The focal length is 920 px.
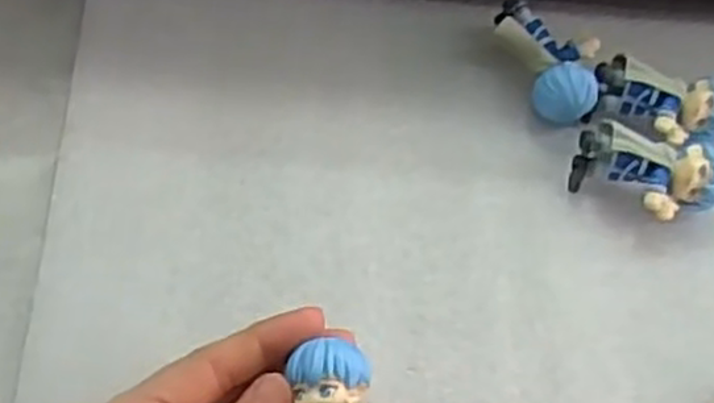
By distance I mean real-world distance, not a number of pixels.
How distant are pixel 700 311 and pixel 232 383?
0.208m

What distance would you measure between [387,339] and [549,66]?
0.148 meters

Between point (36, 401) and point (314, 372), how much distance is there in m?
0.108

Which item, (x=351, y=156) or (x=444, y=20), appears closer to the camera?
(x=351, y=156)

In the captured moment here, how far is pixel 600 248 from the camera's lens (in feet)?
1.326

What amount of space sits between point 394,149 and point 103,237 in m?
0.134

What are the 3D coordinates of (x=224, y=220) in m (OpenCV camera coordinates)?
(-0.055, 0.008, 0.377)

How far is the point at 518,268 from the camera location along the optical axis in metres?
0.392

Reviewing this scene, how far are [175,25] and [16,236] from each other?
0.125 meters

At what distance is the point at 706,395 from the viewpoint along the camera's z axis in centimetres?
37.4

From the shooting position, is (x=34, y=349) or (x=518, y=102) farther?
(x=518, y=102)

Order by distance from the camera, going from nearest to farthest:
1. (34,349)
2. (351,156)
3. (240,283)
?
1. (34,349)
2. (240,283)
3. (351,156)

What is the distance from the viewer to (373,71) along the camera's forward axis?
43.4cm

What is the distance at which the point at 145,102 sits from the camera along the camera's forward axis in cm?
39.9

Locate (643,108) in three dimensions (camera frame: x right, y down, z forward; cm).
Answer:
(12.6, -4.1, 42.3)

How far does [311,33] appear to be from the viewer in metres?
0.435

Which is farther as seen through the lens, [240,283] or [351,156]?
[351,156]

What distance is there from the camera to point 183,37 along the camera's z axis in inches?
16.55

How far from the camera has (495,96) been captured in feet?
1.444

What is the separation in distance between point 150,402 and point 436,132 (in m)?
0.195

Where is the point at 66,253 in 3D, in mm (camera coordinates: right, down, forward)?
(-114, 21, 354)

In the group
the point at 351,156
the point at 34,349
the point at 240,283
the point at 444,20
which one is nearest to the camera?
the point at 34,349

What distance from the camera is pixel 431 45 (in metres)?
0.451
